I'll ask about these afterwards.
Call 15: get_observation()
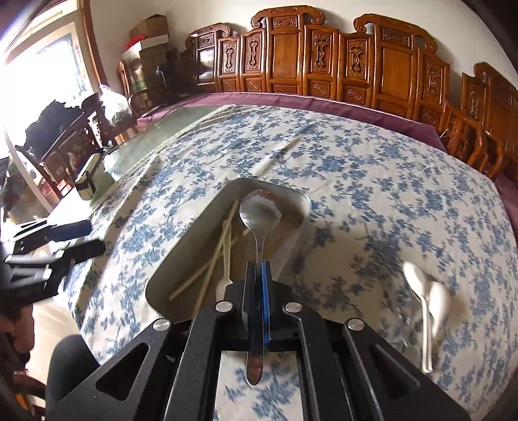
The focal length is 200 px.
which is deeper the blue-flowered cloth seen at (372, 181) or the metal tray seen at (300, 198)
blue-flowered cloth
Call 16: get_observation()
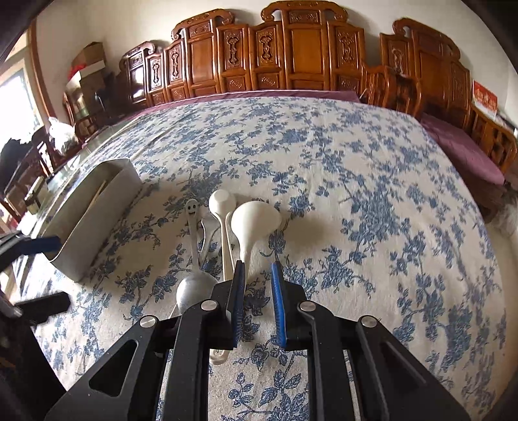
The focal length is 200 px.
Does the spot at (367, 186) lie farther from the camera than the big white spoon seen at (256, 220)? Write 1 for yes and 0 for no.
1
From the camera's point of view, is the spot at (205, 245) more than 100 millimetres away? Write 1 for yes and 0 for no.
1
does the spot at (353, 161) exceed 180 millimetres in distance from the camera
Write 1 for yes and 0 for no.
1
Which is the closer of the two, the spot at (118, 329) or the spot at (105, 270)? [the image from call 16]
spot at (118, 329)
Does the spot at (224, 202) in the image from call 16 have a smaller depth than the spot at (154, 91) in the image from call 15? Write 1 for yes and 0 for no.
1
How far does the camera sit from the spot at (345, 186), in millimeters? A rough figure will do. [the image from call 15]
328
